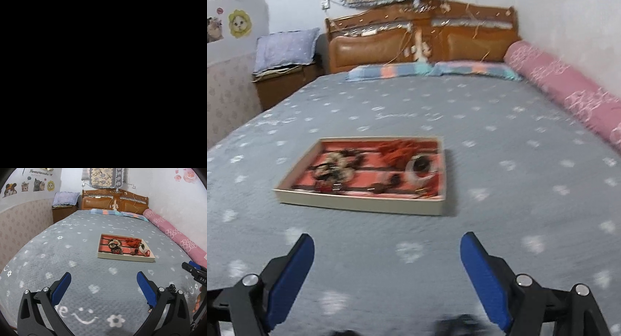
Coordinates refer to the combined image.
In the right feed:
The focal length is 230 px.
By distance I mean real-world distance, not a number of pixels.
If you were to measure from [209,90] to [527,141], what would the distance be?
6.727 feet

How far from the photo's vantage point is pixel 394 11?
66.10 inches

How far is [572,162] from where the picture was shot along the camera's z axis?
0.498 metres

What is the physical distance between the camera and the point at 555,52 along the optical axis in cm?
117.6

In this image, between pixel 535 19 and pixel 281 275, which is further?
pixel 535 19

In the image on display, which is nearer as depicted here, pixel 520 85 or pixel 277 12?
pixel 520 85

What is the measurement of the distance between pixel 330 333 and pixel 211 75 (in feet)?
6.547

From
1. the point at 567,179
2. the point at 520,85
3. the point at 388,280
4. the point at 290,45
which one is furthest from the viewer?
the point at 290,45

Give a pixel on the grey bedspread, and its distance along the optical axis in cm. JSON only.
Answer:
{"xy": [513, 167], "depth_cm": 48.9}

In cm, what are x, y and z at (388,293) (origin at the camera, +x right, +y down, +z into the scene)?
(-2.9, 16.0, 25.7)

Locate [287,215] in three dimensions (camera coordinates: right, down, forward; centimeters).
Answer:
(-24.1, 9.1, 37.6)

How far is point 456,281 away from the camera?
269 mm

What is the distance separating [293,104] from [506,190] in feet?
3.686

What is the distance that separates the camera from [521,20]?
1546mm

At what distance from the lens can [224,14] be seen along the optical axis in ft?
3.536

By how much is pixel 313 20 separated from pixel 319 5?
175 millimetres

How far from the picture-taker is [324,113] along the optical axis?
89.5 cm

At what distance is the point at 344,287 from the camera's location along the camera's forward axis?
261 mm
